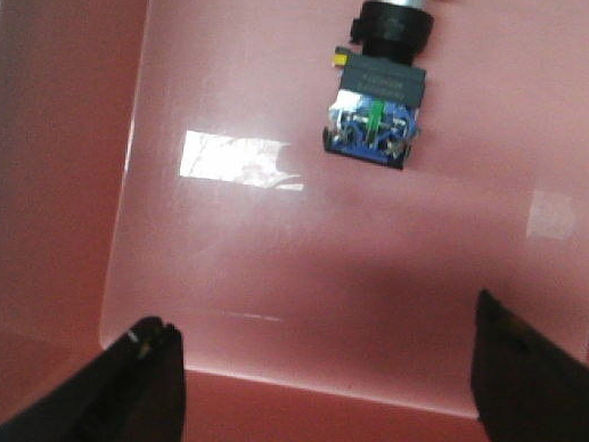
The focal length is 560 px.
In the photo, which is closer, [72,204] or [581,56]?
[72,204]

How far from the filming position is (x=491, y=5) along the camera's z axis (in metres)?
0.239

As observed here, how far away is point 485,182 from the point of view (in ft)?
0.806

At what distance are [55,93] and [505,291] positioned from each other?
198 mm

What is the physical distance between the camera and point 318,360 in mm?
255

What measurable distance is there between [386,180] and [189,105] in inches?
3.65

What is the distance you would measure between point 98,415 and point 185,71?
188 mm

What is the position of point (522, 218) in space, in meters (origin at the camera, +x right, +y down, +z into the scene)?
(0.101, -0.001, 0.247)

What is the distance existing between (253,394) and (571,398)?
7.27 inches

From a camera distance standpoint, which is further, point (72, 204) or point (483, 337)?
point (72, 204)

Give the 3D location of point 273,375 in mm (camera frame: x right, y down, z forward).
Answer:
(-9, 69, 255)

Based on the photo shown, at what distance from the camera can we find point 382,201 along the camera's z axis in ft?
0.813

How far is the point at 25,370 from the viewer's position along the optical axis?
7.87 inches

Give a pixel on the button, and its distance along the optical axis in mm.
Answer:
(386,66), 215 mm

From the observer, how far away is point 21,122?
0.170 metres

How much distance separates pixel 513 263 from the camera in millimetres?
249

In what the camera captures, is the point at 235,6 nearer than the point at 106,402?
No

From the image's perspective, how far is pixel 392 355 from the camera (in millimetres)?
254
